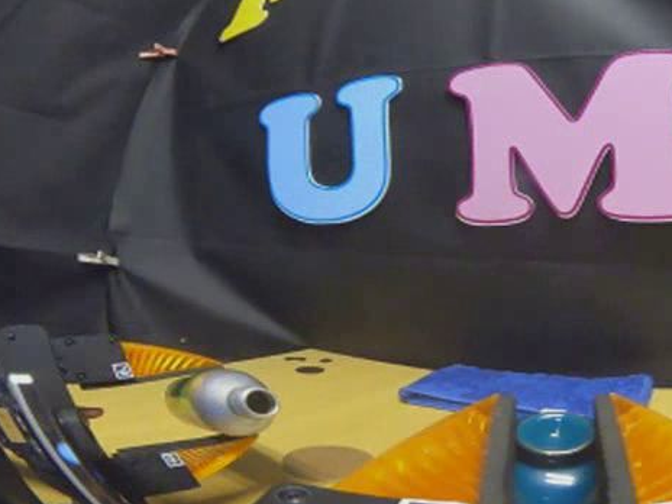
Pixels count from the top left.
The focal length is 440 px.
The image puts the teacup lid at [553, 467] at a depth of 9.9cm.
Looking at point [456, 21] and point [388, 477], the one further back is point [456, 21].
The straight-line distance between the teacup lid at [553, 467] and point [345, 142] is 77.6cm.
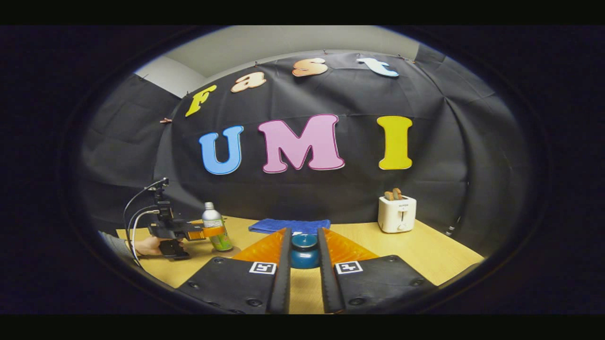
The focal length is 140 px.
The image puts the teacup lid at [304, 242] at a depth of 12.1cm.
Looking at the cream-white toaster at [397, 214] and point [253, 132], the one further back is point [253, 132].
The straight-line distance between the teacup lid at [304, 242] and point [277, 99] is 69.7cm.
